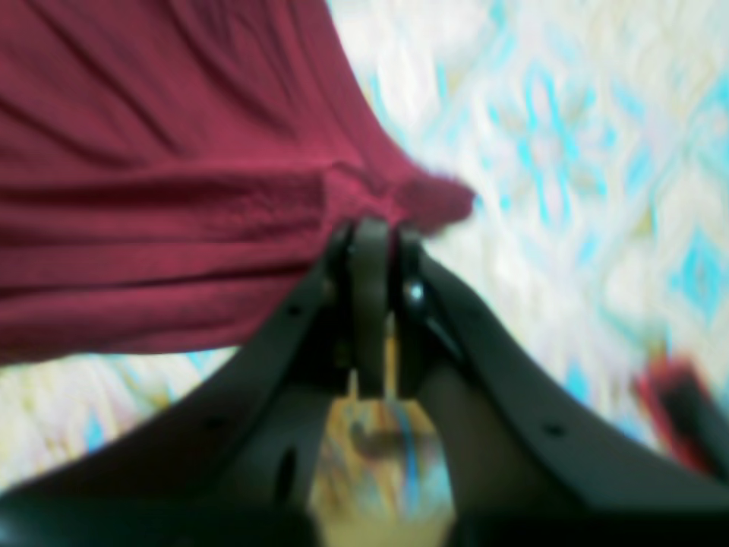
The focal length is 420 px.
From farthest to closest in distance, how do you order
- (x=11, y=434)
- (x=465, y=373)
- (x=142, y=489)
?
1. (x=11, y=434)
2. (x=465, y=373)
3. (x=142, y=489)

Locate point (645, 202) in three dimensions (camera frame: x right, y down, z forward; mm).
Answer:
(131, -33, 189)

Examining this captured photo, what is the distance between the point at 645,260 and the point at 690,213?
29mm

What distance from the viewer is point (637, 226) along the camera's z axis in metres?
0.190

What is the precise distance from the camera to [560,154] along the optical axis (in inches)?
7.59

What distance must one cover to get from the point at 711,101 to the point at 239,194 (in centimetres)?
21.9

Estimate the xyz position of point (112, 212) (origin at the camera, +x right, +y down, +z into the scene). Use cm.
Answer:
(-11.4, -2.8, 19.4)

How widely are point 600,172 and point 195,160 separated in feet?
0.611

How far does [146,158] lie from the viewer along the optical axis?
19.2cm

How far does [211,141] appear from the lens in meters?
0.190

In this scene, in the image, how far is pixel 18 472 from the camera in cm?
22.3

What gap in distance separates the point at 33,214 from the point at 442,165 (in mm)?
191

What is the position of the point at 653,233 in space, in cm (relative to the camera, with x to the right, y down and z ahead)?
(13.5, -1.9, 18.9)

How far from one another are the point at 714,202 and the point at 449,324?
0.604 feet

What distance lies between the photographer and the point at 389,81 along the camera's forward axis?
0.200 meters

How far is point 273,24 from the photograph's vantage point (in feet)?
0.627

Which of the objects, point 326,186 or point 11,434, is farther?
point 11,434

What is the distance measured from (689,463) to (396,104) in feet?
0.706

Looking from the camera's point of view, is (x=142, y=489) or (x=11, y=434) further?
(x=11, y=434)

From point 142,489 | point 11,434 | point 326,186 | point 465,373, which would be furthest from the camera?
point 11,434

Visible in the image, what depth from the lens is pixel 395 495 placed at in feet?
0.671

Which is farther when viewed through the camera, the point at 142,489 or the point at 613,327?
the point at 613,327

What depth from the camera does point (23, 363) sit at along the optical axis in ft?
0.705
